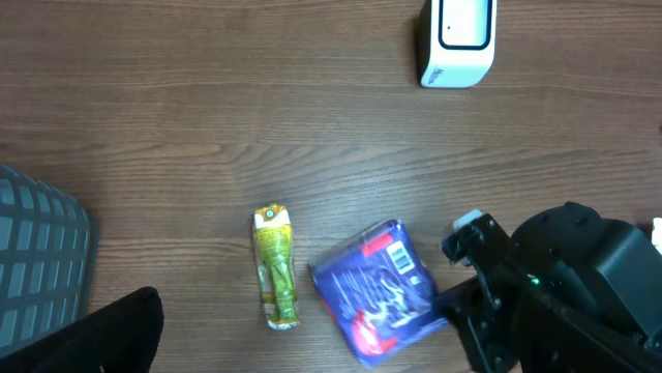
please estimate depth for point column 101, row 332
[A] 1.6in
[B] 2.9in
B
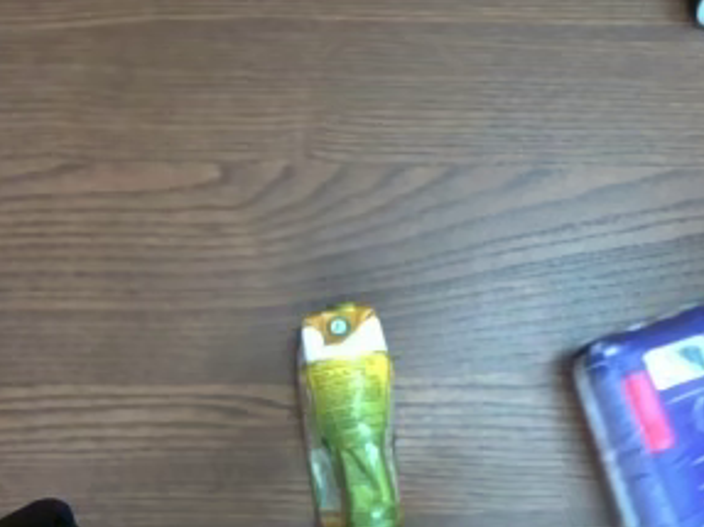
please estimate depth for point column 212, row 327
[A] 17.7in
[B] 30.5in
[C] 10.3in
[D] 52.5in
A
